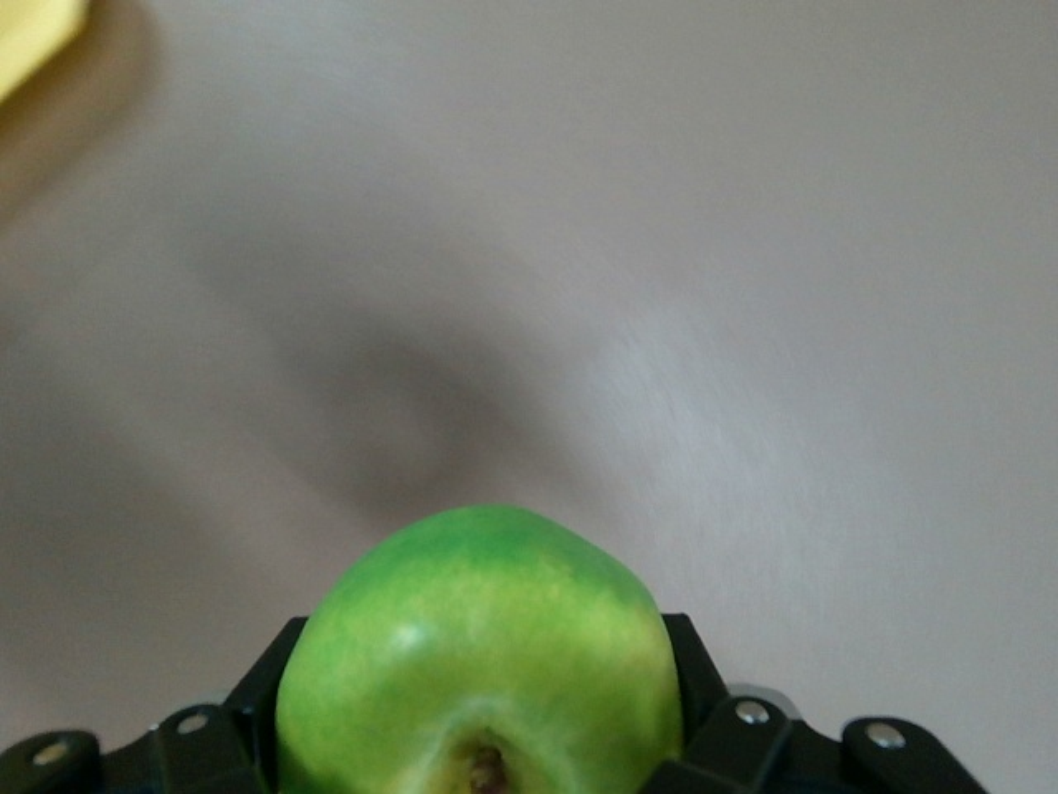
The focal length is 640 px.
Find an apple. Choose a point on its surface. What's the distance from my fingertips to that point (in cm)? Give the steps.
Where the fingertips would meet: pixel (490, 632), depth ≈ 16.4 cm
Apple: pixel (486, 657), depth ≈ 10.6 cm
Ahead = object depth − fingertip depth = 10.6 − 16.4 = -5.8 cm
Right of the fingertips ≈ 0.3 cm
Down from the fingertips ≈ -1.7 cm
Total distance = √(ahead² + right² + down²) = √((-5.8)² + 0.3² + (-1.7)²) = 6.1 cm
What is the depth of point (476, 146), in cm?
27.3
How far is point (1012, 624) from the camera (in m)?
0.274
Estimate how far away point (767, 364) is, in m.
0.273
